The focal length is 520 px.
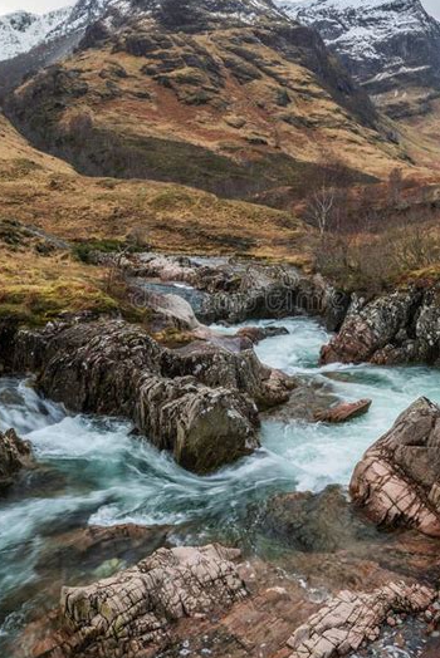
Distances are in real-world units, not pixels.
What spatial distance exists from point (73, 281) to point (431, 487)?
20778 mm

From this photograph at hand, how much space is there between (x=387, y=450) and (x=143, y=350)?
345 inches

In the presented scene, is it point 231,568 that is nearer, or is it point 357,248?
point 231,568

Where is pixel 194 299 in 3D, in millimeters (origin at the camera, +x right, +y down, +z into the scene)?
(-1897, -2242, 39155)

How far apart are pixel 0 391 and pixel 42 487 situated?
572 cm

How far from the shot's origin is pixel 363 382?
2214 cm

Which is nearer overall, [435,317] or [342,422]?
[342,422]

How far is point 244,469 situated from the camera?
14.3m

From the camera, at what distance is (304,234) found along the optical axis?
74.5 metres

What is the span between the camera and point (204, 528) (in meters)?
11.5

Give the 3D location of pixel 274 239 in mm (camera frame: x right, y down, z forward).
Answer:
(7928, -13034, 74842)

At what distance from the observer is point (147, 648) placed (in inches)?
310

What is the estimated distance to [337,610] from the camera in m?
8.28

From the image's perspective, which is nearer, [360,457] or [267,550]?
[267,550]

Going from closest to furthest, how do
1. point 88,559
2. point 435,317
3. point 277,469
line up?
point 88,559, point 277,469, point 435,317

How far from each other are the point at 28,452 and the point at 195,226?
217 feet

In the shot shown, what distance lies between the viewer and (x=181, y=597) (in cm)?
868

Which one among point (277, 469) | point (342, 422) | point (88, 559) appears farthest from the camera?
point (342, 422)

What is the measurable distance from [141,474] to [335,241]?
122 feet

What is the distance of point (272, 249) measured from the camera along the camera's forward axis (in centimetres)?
6830

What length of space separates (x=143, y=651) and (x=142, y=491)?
18.2ft

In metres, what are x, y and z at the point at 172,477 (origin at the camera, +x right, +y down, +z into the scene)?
(-1.20, 3.83, 13.97)

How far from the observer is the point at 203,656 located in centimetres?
779
